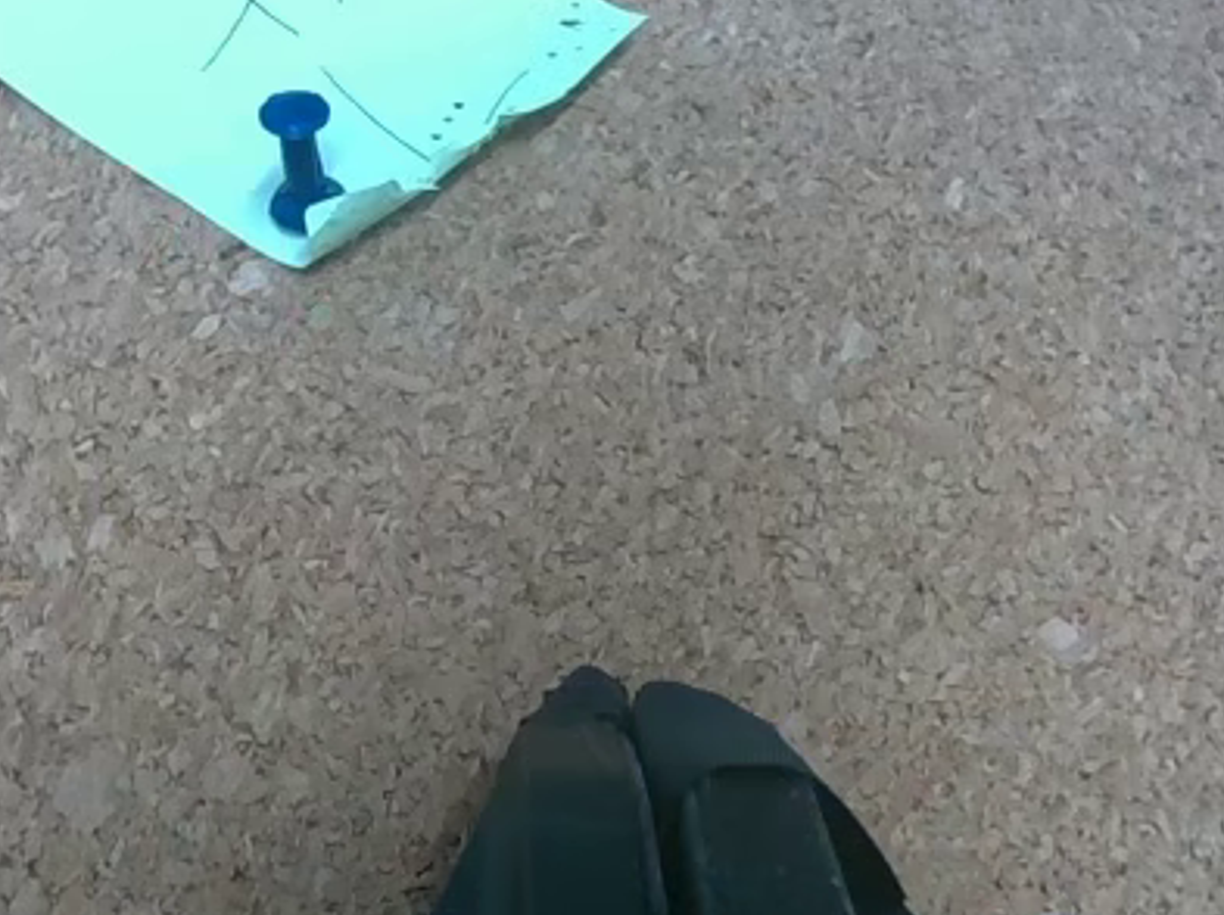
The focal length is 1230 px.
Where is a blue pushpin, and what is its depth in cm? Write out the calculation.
Location: (297, 113)
Opposite edges: (294, 91), (306, 208)
Size in the image = sqrt((306 - 294)**2 + (208 - 91)**2) = 118 px
Actual size ~ 1.2 cm
Distance from the camera = focal length * actual size / size in the image = 1230 * 1.2 / 118 = 12.5 cm
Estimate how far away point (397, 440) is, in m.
0.117
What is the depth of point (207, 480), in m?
0.113
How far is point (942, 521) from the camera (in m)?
0.118
